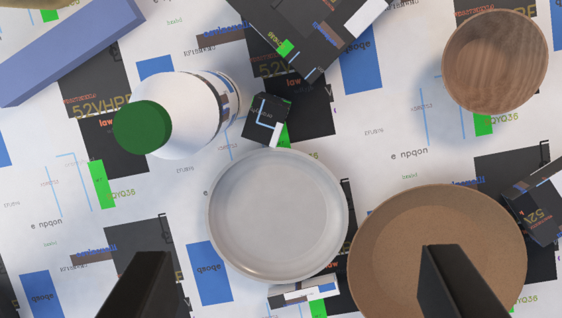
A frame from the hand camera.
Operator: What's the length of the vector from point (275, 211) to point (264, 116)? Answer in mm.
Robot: Approx. 123 mm.
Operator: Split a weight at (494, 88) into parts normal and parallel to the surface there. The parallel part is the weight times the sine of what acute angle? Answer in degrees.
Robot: Approx. 53 deg.
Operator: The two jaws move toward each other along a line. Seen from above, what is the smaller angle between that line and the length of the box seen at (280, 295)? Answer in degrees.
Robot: Approx. 14 deg.
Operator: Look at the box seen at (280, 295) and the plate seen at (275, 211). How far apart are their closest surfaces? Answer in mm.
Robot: Approx. 7 mm.
